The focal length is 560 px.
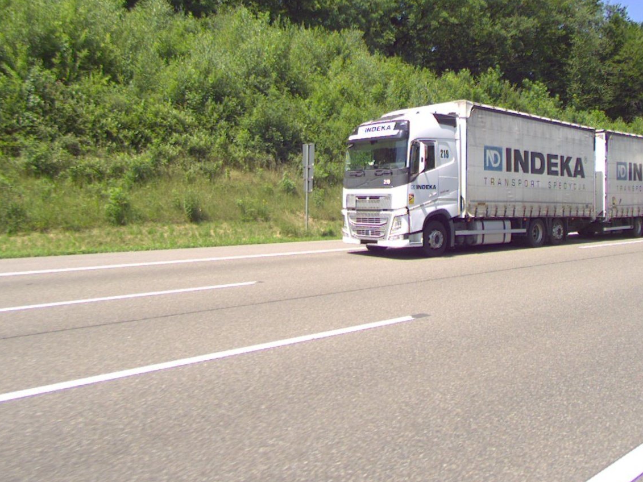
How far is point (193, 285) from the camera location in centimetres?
960

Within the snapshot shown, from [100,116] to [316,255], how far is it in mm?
12083

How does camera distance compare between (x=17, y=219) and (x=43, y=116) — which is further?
(x=43, y=116)

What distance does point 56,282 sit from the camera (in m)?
9.93

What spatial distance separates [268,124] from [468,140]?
45.2 feet

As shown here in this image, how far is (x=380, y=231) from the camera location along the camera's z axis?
1463 cm

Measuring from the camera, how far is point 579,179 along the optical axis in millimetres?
18903

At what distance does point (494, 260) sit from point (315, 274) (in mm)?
4941

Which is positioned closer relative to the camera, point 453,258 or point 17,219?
point 453,258

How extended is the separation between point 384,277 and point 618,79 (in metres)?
77.8

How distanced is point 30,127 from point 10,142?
3.84 feet

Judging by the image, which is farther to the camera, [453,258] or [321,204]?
[321,204]

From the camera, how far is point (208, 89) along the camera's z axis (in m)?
25.6

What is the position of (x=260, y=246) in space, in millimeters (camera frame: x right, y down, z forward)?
(-1802, 154, 16835)

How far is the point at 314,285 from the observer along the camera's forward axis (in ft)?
31.9

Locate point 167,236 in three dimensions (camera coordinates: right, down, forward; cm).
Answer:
(-502, -15, 1870)

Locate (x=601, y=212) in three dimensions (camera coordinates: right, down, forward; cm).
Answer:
(1038, -100, 2066)

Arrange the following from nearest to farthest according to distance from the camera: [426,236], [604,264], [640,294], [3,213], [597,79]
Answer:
[640,294]
[604,264]
[426,236]
[3,213]
[597,79]

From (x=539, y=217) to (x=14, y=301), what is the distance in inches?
580

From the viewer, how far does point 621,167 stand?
822 inches

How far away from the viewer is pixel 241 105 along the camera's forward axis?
2693 centimetres

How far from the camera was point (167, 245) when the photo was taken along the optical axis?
17244 mm

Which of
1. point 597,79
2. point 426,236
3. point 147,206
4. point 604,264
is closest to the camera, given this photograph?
point 604,264
